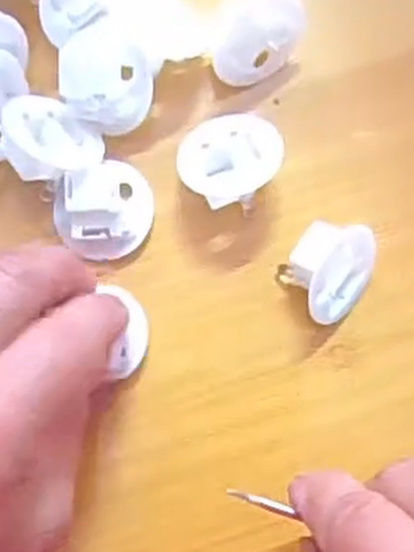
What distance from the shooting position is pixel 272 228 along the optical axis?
0.30 metres

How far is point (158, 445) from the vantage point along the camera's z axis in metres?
0.29

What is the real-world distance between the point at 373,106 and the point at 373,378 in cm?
9.2

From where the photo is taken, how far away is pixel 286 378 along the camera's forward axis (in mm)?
293

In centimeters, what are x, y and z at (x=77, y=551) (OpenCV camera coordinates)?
(-4.3, 9.1, 27.8)

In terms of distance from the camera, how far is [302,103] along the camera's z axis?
1.006 feet

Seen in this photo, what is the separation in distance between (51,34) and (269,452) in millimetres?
153

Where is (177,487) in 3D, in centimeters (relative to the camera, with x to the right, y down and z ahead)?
(-1.0, 7.0, 28.4)

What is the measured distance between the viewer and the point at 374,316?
0.977ft

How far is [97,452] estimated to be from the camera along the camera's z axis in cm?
28.5

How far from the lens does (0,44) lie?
0.950 ft

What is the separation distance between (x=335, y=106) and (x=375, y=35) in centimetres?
2.7

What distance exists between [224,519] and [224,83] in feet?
0.48

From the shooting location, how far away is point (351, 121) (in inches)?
12.10

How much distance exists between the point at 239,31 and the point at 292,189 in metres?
0.05

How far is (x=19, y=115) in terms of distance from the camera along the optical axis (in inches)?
11.21

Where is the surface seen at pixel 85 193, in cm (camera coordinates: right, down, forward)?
(-3.9, -2.6, 28.3)

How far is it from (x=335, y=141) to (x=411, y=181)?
0.03 metres
